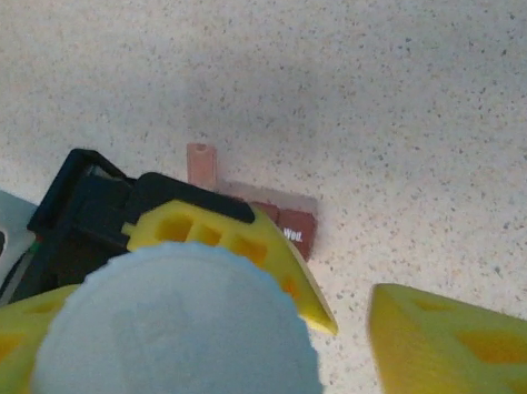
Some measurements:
Looking at a transparency of this image from its reverse side, is the white cap seen at 177,330 to the right or left? Return JSON.
Answer:
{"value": "right"}
Is a small leftward camera yaw a good way to centre the white cap seen at 177,330? Return JSON.
Answer:
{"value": "yes"}
